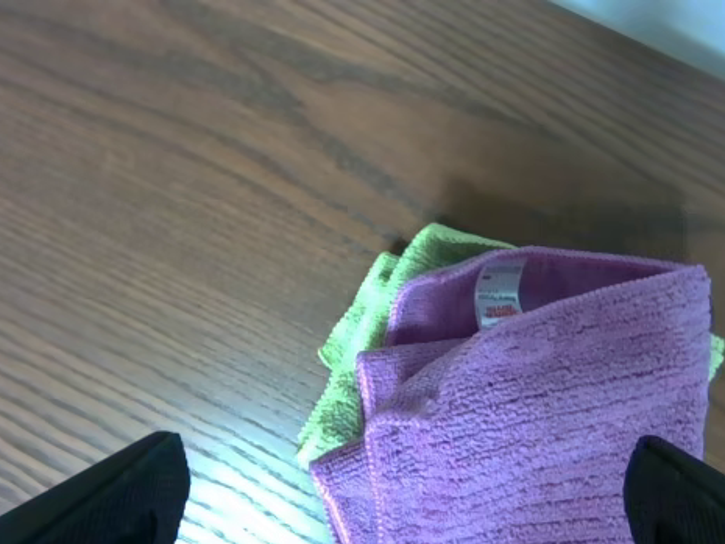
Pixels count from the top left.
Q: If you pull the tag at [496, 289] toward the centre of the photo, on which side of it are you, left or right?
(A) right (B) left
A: B
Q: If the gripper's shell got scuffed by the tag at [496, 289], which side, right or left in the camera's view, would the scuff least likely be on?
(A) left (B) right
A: A
